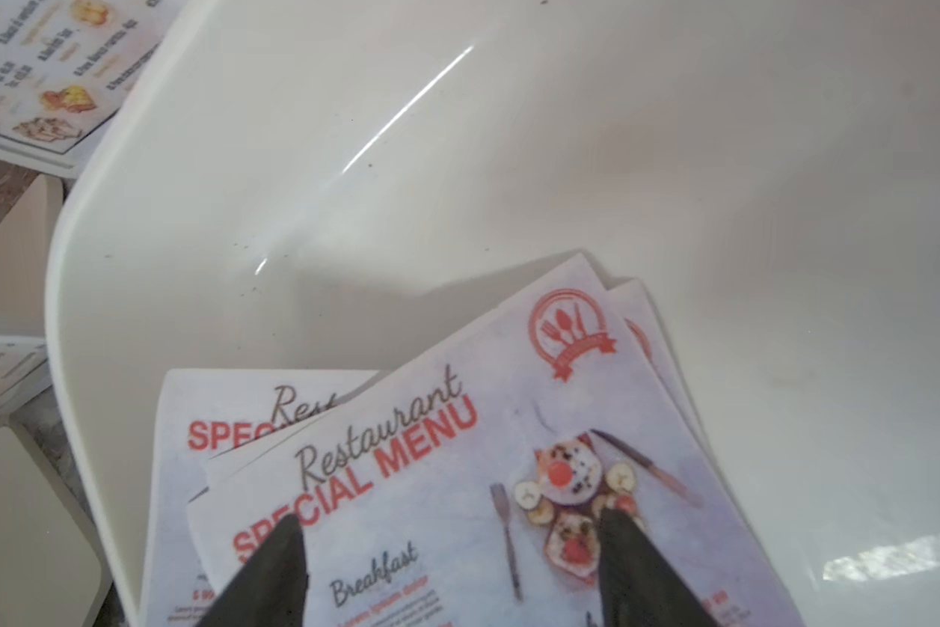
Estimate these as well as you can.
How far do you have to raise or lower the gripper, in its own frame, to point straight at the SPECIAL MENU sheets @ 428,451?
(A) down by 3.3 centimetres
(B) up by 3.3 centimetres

A

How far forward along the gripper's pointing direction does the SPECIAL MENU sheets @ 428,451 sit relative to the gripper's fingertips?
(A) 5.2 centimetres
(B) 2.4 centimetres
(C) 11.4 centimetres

A

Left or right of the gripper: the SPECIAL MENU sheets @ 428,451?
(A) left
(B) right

A

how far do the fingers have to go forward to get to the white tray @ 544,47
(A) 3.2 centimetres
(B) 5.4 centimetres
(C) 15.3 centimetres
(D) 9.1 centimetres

D

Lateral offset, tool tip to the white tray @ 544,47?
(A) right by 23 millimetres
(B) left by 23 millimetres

A

